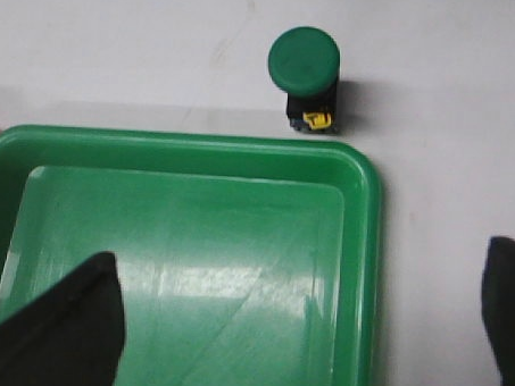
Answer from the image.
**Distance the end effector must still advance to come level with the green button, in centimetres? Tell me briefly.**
Something like 19.2cm.

